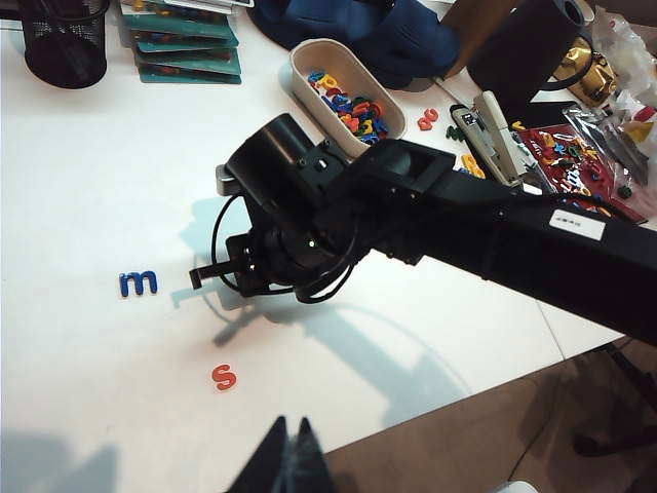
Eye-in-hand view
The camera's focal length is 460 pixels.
**Estimate the distance from the camera to the surface at [219, 447].**
435 millimetres

**Check: the surface at [224, 412] nearer than 300 millimetres to camera?**
no

**Can you tell if the surface at [27, 282] is closer to the camera than the surface at [641, 314]?**
no

